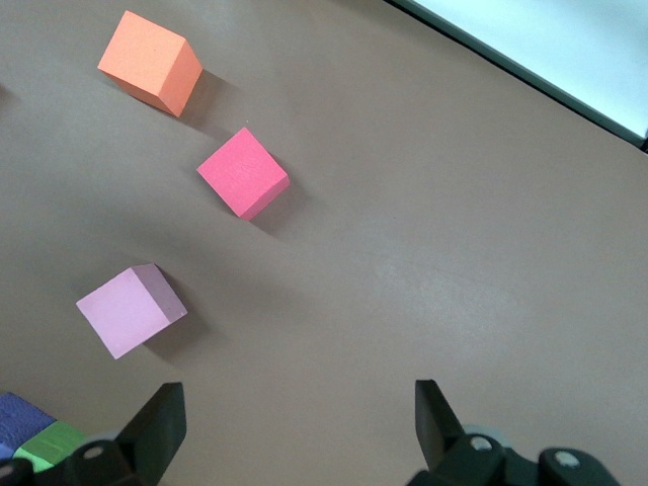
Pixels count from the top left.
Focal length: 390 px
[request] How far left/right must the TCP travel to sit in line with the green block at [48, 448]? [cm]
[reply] Maybe 24.9 cm left.
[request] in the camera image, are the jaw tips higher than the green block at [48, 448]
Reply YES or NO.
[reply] YES.
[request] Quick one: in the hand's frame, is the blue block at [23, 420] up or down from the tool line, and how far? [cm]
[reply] It's 13.7 cm down.
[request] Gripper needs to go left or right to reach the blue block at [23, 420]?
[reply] Left, no doubt.
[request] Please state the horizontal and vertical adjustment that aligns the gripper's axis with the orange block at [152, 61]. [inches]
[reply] You'd move 5.7 in left and 8.0 in up.
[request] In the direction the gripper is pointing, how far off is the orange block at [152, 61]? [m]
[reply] Approximately 0.215 m.
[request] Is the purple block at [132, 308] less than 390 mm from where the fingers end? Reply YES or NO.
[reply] YES.
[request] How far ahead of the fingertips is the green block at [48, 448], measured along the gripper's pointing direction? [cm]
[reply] 18.7 cm forward.
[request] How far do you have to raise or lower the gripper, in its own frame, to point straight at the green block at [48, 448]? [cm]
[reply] Move 15.4 cm down.
